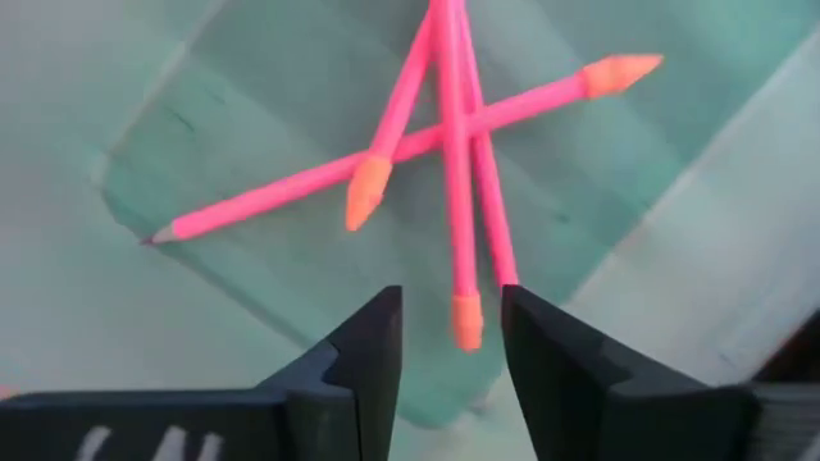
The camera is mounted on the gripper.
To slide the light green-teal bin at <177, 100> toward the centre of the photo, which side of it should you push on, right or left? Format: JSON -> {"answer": "left"}
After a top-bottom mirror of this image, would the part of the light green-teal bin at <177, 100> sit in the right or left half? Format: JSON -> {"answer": "left"}
